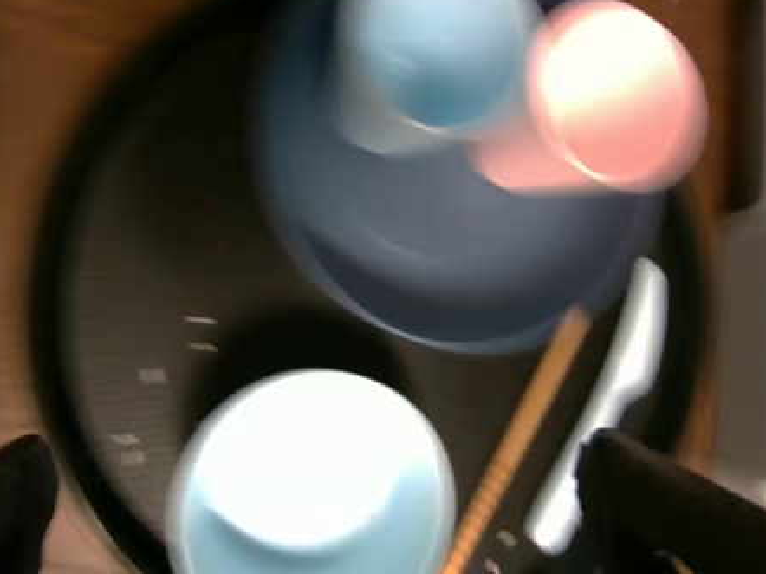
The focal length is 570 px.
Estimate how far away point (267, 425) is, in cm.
27.9
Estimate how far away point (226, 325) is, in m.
0.280
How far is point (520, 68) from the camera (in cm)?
22.4
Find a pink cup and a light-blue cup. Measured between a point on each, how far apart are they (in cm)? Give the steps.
Pink cup: at (610, 130), depth ~ 23.3 cm
Light-blue cup: at (441, 16), depth ~ 24.4 cm
Difference across the image ~ 8.6 cm
Depth difference = 24.4 - 23.3 = 1.1 cm
Distance = sqrt(difference across the image**2 + depth difference**2) = sqrt(8.6**2 + 1.1**2) = 8.7 cm
